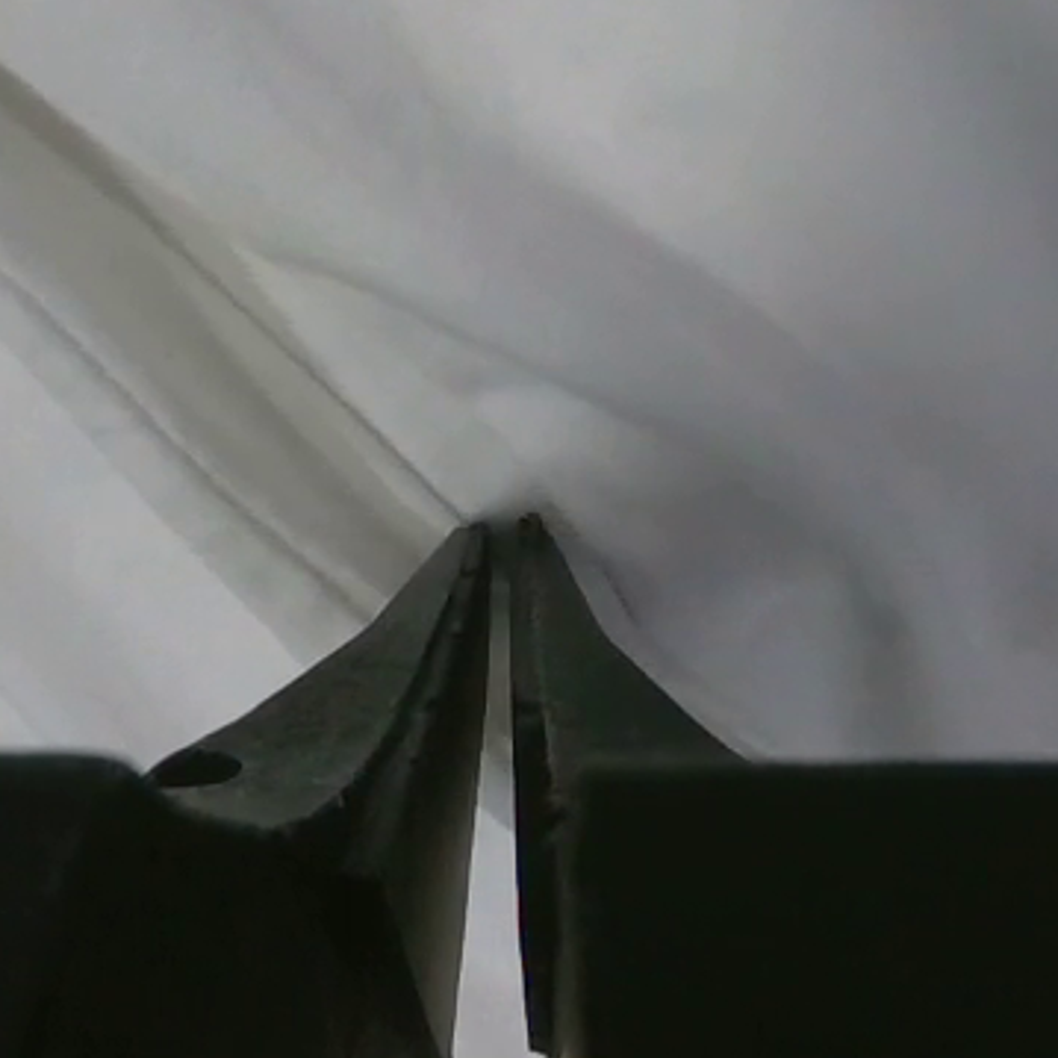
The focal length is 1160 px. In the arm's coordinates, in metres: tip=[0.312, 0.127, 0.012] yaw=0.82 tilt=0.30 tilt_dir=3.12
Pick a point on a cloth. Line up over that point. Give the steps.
Cloth: at (814, 154)
Spot straight below the gripper: (498, 556)
Offset right in the image: about 0.032 m
Offset up in the image: about 0.058 m
Image right, in the arm's axes = (cos(yaw), sin(yaw)) = (cos(0.82), sin(0.82)) = (0.682, 0.731)
Image up, in the arm's axes = (-sin(yaw), cos(yaw)) = (-0.731, 0.682)
Move = offset right * image right + offset up * image up = 0.032 * (0.682, 0.731) + 0.058 * (-0.731, 0.682) = (-0.021, 0.063) m
Goal = tip + move = (0.312, 0.127) + (-0.021, 0.063) = (0.291, 0.190) m
Length of the move = sqrt((-0.021)^2 + 0.063^2) = 0.066 m
Lined up before the move (within 0.02 m)? 0.066 >= 0.02, so no
